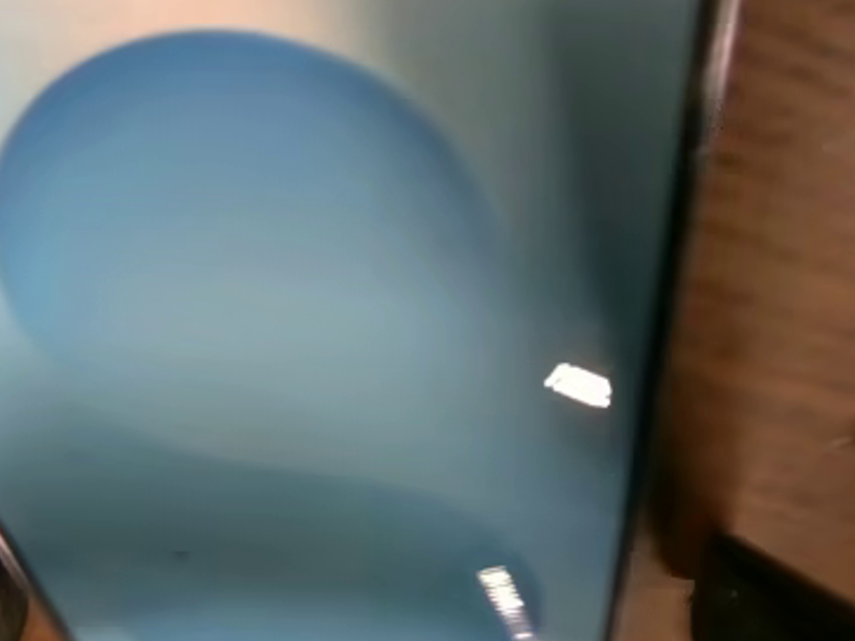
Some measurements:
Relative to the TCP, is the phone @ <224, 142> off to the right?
No.
